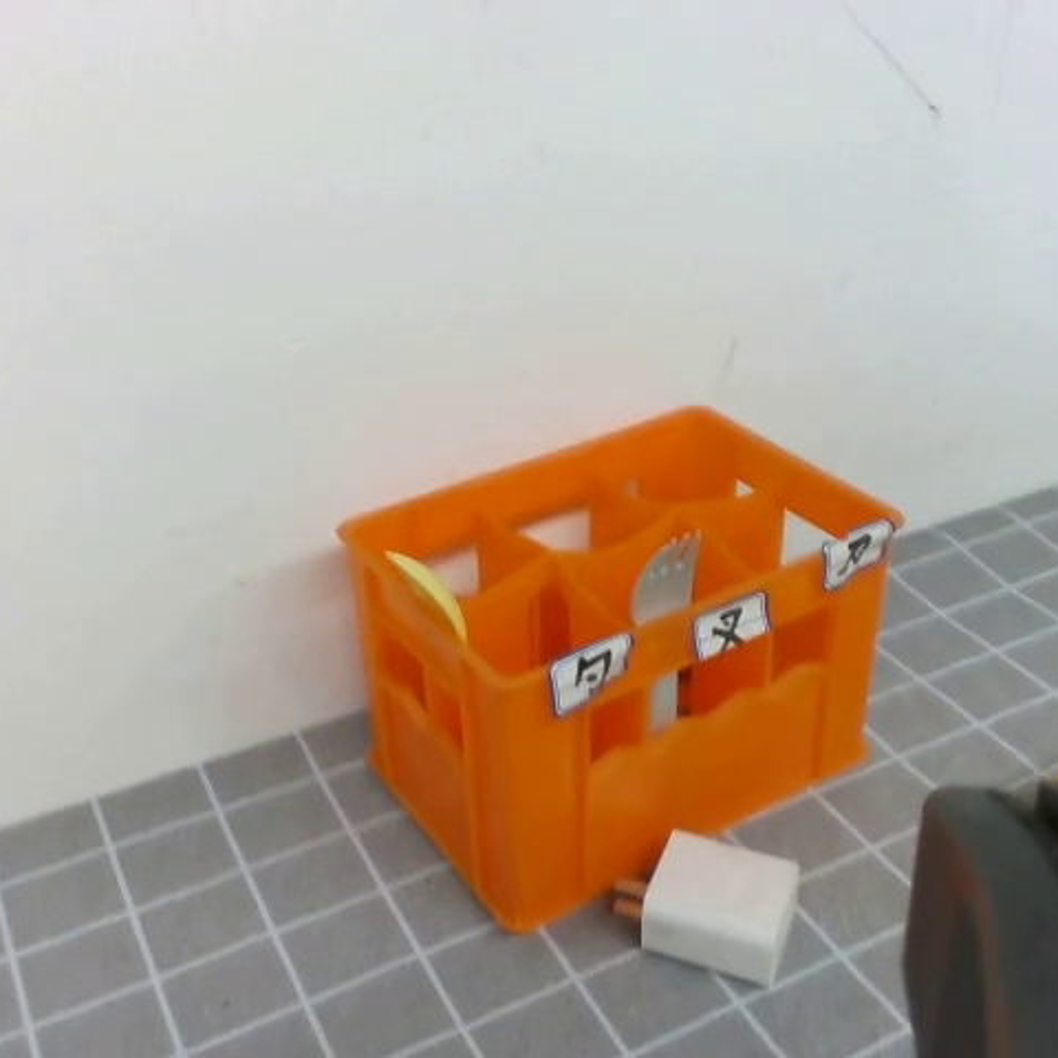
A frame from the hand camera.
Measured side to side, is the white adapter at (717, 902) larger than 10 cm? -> Nope
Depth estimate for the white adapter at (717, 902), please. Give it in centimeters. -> 52
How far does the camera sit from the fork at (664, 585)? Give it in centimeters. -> 56
